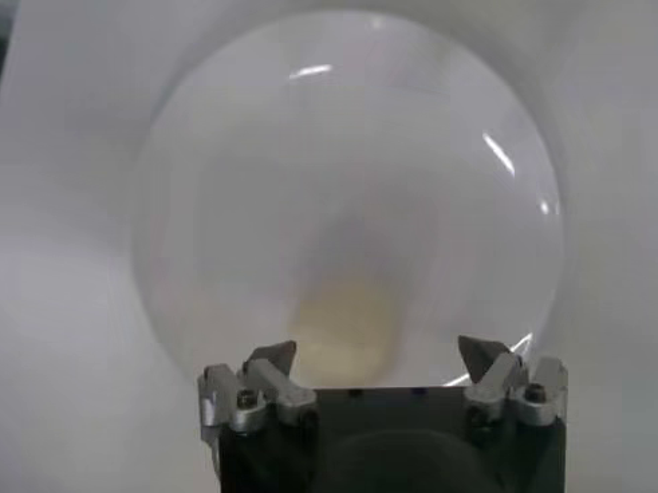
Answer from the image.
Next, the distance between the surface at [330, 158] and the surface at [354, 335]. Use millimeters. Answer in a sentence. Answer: The segment joining the surface at [330, 158] and the surface at [354, 335] has a length of 136 mm.
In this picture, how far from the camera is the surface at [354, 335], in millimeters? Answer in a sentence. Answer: The z-distance from the camera to the surface at [354, 335] is 333 mm.
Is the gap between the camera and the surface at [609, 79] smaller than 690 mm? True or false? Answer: true
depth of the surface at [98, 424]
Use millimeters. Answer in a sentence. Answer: The surface at [98, 424] has a depth from the camera of 334 mm.
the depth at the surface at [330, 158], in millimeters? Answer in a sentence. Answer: The surface at [330, 158] lies at roughly 341 mm from the camera.
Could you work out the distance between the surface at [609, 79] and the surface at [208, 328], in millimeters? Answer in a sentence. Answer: The distance of the surface at [609, 79] from the surface at [208, 328] is about 383 mm.
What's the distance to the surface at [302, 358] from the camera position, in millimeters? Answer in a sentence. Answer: In this image, the depth of the surface at [302, 358] is roughly 331 mm.
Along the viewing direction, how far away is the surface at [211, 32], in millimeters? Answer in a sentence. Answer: The distance from the camera to the surface at [211, 32] is 346 mm.
